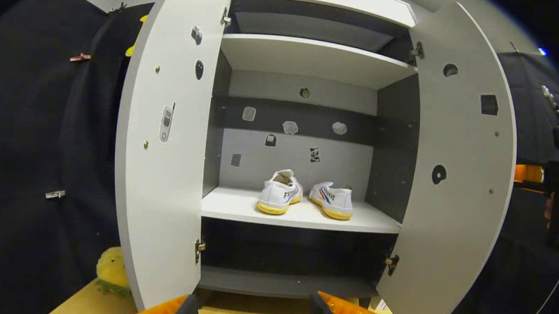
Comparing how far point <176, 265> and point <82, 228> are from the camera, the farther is point <82, 228>.
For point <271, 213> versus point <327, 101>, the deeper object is point <327, 101>.
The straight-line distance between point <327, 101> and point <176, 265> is 25.7 in.
